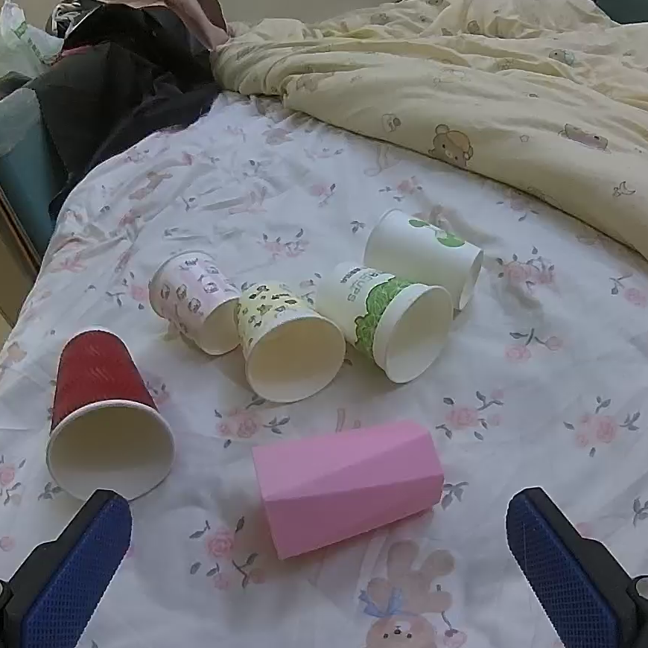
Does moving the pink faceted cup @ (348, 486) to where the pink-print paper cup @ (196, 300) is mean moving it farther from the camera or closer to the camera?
farther
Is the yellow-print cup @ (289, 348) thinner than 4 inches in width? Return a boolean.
true
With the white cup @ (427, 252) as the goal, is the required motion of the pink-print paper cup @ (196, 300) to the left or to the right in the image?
right
